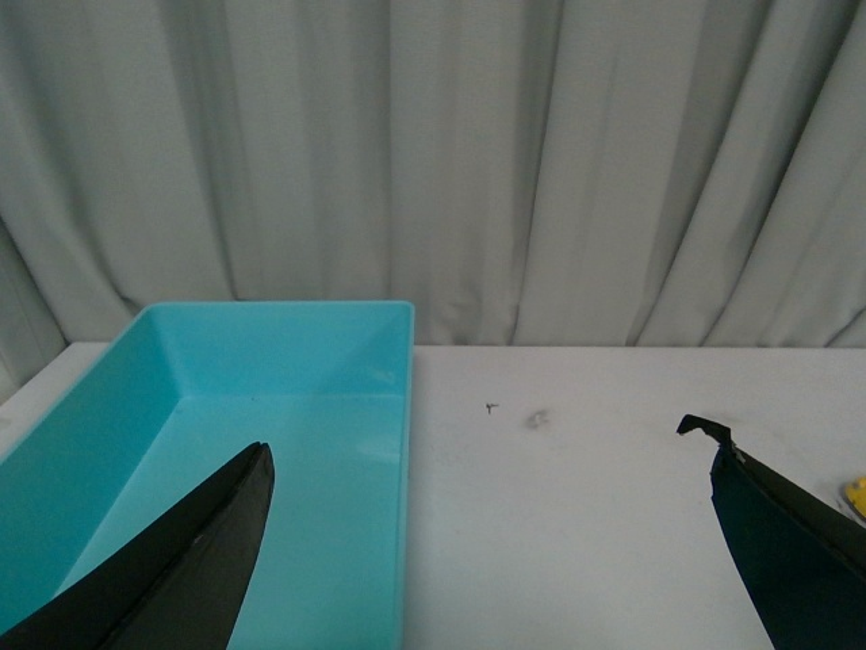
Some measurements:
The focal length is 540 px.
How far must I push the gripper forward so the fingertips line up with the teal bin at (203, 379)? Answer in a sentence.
The approach depth from the fingertips to the teal bin at (203, 379) is about 32.6 cm.
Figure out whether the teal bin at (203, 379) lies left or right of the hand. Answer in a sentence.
The teal bin at (203, 379) lies to the gripper's left.
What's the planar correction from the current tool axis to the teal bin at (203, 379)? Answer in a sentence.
In the gripper frame, pointing the fingers straight at the teal bin at (203, 379) calls for a shift of 21.7 cm to the left and 21.3 cm down.
